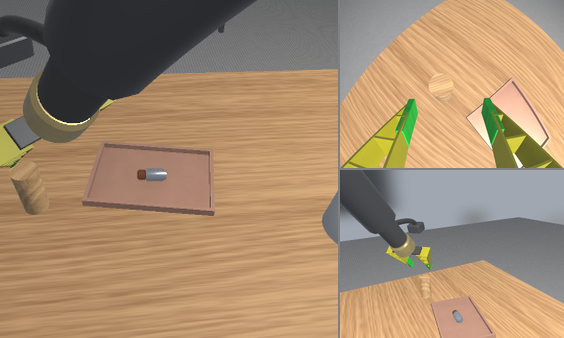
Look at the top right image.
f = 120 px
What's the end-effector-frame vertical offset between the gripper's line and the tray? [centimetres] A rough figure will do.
down 9 cm
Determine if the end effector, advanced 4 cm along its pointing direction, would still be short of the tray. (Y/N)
Y
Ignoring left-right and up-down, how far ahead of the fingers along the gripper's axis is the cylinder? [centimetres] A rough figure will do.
~6 cm
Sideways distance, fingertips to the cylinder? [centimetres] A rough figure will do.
left 1 cm
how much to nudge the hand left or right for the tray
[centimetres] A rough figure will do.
right 15 cm
